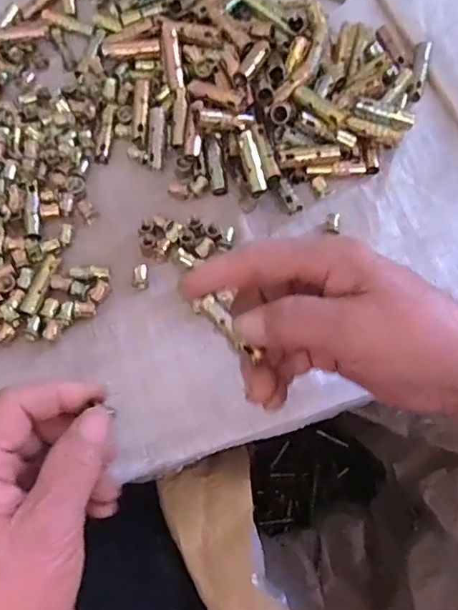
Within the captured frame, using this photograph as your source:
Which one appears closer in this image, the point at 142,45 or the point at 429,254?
the point at 429,254

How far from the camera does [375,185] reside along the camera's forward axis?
0.385m

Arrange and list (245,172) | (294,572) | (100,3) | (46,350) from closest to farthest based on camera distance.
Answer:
(46,350)
(245,172)
(100,3)
(294,572)

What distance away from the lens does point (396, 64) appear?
40.7 centimetres

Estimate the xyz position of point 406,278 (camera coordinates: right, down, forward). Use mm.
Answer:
(82, -12, 260)

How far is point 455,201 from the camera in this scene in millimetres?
378

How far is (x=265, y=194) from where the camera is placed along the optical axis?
1.225ft

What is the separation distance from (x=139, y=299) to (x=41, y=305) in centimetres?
6.1

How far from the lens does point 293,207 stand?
0.375 meters

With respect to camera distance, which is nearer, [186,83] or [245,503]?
[245,503]

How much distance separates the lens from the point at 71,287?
0.348 m

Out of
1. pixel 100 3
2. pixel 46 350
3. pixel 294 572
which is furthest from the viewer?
pixel 294 572

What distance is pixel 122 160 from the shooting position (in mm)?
387

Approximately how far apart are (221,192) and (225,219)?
22 mm

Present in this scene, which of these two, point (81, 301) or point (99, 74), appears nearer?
point (81, 301)

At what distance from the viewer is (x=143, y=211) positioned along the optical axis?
0.374 metres

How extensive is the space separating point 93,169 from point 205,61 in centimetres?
10.6

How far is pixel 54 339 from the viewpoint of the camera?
0.336m

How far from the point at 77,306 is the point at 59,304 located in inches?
0.47

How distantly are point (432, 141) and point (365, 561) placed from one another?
1.316ft

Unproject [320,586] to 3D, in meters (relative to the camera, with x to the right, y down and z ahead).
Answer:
(0.085, 0.262, 0.507)

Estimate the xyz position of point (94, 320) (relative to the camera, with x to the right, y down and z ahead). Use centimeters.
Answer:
(-8.4, 1.0, 34.8)

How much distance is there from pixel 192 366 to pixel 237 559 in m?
0.113
